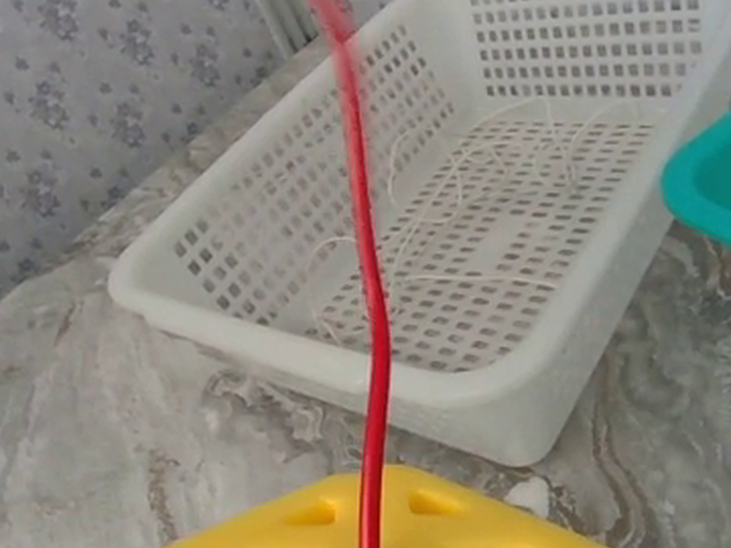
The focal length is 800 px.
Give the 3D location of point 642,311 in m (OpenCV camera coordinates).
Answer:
(0.141, 0.019, 0.408)

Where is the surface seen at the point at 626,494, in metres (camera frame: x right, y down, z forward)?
(0.109, 0.092, 0.340)

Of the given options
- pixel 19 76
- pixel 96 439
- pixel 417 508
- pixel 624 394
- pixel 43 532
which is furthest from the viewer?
pixel 19 76

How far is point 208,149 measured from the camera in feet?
2.512

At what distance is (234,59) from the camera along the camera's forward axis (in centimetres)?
89.5

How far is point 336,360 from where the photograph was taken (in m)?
0.308

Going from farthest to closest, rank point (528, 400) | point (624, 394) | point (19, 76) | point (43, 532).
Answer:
point (19, 76) → point (43, 532) → point (624, 394) → point (528, 400)

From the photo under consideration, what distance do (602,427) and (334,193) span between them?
23.6cm

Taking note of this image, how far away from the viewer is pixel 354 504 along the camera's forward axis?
8.5 centimetres

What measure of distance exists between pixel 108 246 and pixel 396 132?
29.1 centimetres

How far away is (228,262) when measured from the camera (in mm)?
471

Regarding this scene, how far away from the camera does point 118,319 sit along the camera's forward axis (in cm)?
59.6

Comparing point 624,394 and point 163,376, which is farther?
point 163,376

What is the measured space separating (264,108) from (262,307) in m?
0.361

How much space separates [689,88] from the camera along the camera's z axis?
0.349m

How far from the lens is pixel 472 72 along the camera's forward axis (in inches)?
23.17

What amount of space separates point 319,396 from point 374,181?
0.174 metres

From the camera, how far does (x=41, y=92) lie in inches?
29.39

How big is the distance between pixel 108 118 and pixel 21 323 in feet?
0.828

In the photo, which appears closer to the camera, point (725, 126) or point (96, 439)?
point (725, 126)

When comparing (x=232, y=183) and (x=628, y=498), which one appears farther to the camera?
(x=232, y=183)

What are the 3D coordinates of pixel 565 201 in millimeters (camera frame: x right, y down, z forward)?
(122, -45, 485)

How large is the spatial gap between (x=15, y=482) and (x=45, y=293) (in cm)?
21.1
